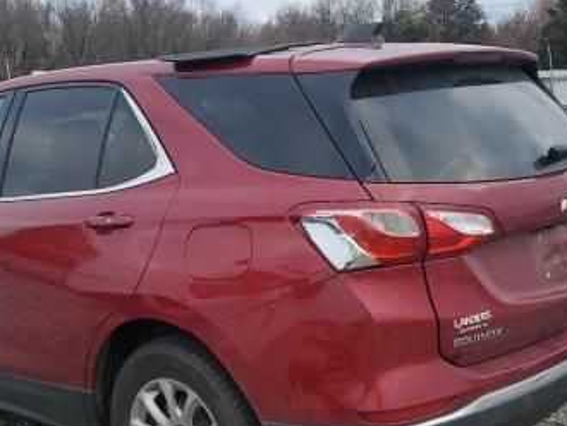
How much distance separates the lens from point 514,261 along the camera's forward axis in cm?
289

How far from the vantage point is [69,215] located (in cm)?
332

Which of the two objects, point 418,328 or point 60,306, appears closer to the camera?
point 418,328

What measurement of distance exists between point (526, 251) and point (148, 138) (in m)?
1.40

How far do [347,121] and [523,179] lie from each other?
655 mm

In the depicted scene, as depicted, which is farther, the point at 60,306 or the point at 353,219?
the point at 60,306

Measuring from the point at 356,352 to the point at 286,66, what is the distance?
105 cm

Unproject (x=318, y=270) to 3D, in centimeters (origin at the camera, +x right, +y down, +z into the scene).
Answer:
(10, 17, 261)

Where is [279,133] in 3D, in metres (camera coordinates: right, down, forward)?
(-0.02, -0.26, 2.92)

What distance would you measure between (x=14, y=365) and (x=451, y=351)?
1931 millimetres

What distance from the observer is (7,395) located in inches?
147

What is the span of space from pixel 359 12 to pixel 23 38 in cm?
3124

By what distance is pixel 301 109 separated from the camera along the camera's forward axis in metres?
2.92

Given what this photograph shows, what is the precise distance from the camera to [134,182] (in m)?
3.18

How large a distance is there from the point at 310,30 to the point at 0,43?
2543 centimetres

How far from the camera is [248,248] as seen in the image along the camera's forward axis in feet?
9.06

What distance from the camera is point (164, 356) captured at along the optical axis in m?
2.99

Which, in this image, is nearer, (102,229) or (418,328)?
(418,328)

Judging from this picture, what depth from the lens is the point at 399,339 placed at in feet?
8.49

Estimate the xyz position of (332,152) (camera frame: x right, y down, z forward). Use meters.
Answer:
(0.15, -0.19, 2.79)

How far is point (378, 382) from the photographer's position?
2584 mm
